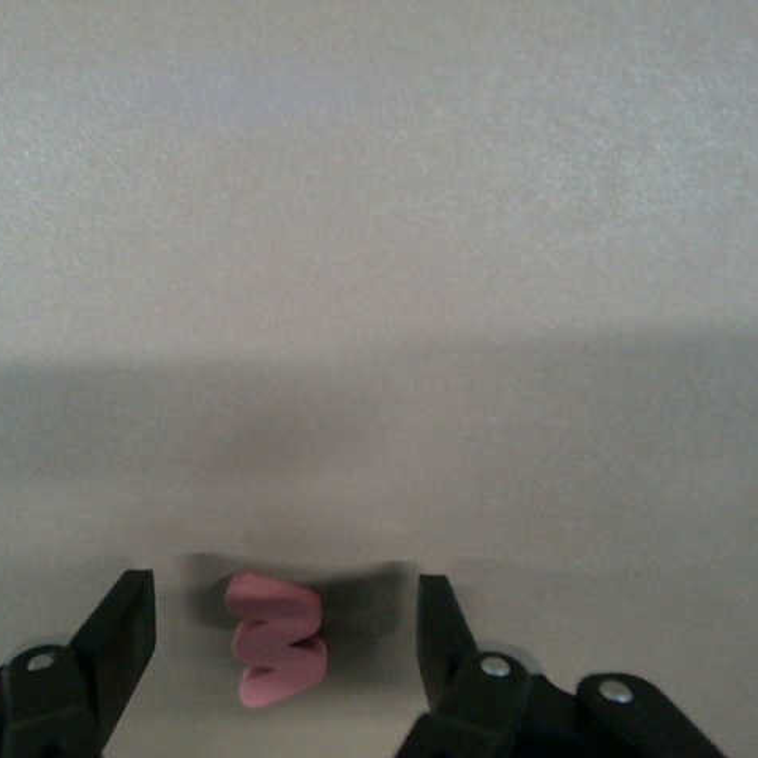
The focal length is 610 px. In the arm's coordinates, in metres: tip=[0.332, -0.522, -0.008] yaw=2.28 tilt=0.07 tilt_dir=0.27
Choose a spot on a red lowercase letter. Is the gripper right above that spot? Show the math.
Red lowercase letter: at (275, 640)
Where the gripper would land: (285, 617)
Error right in the image: about -0.002 m
Error up in the image: about -0.004 m
Image right, in the arm's axes = (cos(yaw), sin(yaw)) = (cos(2.28), sin(2.28)) = (-0.651, 0.759)
Image up, in the arm's axes = (-sin(yaw), cos(yaw)) = (-0.759, -0.651)
Move = error right * image right + error up * image up = -0.002 * (-0.651, 0.759) + (-0.004) * (-0.759, -0.651) = (0.004, 0.001) m
Target = tip + move = (0.332, -0.522) + (0.004, 0.001) = (0.336, -0.521) m
Distance to move = sqrt(0.004^2 + 0.001^2) = 0.004 m
Lined up (within 0.02 m)? 0.004 < 0.02, so yes
